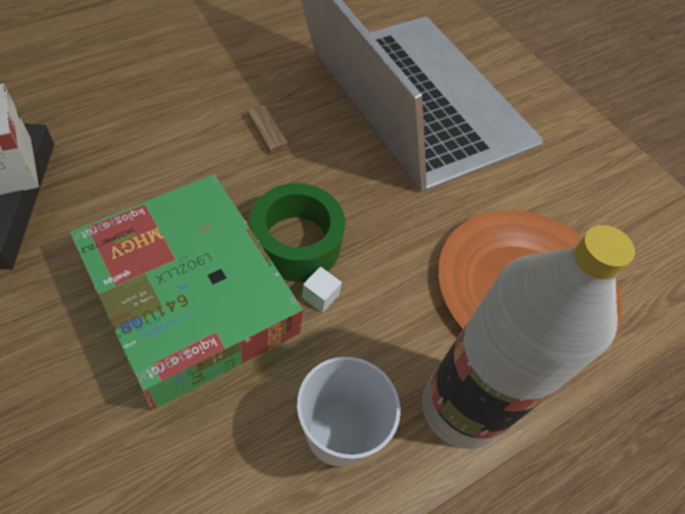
1. Give me the depth of the block seen at (267, 130).
0.787 m
2. If you measured from the camera, how much farther would the point at (57, 123) be than the point at (18, 138)?
0.144 m
3. How far from the camera would you say the point at (384, 322) is?
0.668 m
4. Is the camera more than 1 m away from the cup seen at (348, 410)?
No
5. Tell me the distance from the viewpoint to the point at (142, 304).
0.580 m
6. What's the depth of the point at (292, 307) in this frame?
0.598 m
7. What's the distance to the point at (370, 402) from the camera position?
0.575 m
